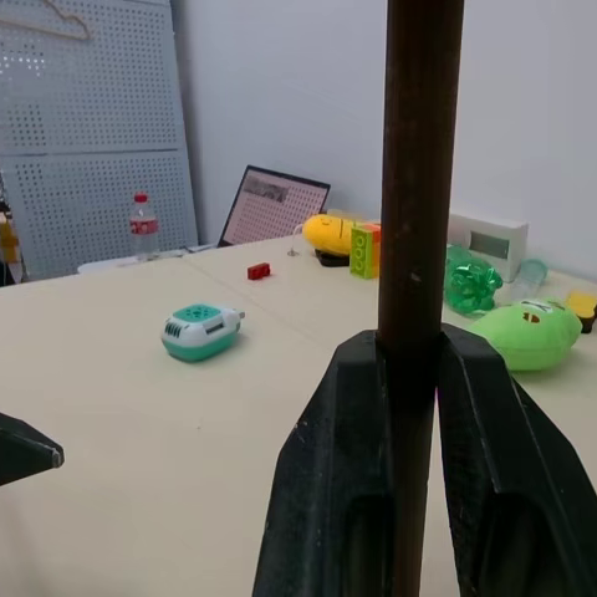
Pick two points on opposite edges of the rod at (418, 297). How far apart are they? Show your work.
Physical span ~ 1.1 cm
Edges: (380, 296), (441, 298)
Apparent span = sqrt((441 - 380)**2 + (298 - 296)**2) = 61 px
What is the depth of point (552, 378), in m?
0.43
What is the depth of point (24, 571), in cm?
23.2
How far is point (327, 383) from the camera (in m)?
0.08
